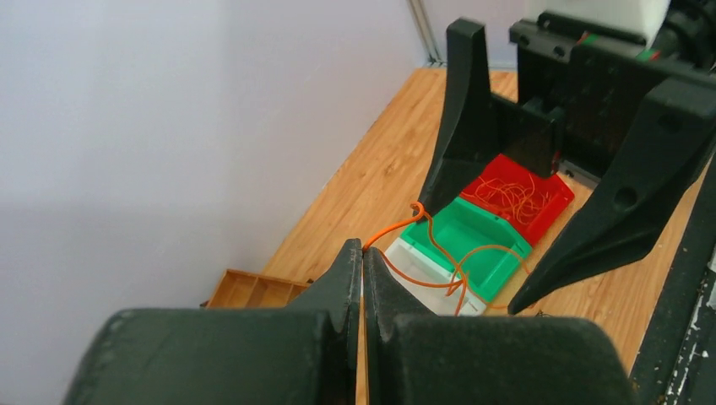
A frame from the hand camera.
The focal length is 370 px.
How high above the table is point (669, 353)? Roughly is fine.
roughly 0 cm
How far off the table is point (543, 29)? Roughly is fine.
roughly 49 cm
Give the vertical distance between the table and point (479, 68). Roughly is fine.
roughly 48 cm
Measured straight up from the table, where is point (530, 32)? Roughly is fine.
roughly 49 cm
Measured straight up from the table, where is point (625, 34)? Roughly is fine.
roughly 49 cm
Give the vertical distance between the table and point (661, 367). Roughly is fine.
roughly 0 cm
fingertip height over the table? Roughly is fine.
roughly 48 cm
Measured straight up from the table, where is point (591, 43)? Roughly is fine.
roughly 49 cm
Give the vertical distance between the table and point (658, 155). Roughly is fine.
roughly 47 cm
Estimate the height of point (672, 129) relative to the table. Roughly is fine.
roughly 48 cm
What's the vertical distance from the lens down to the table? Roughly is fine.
roughly 60 cm
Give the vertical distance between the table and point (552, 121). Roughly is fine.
roughly 45 cm
